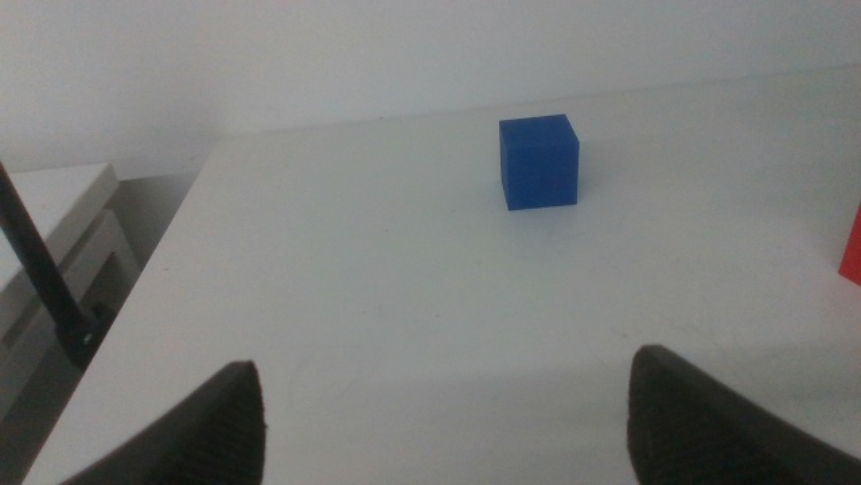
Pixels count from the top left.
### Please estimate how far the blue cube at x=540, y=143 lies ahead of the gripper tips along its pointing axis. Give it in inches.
About 12.3 in along the axis.

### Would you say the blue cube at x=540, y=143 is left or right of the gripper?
Right, I think.

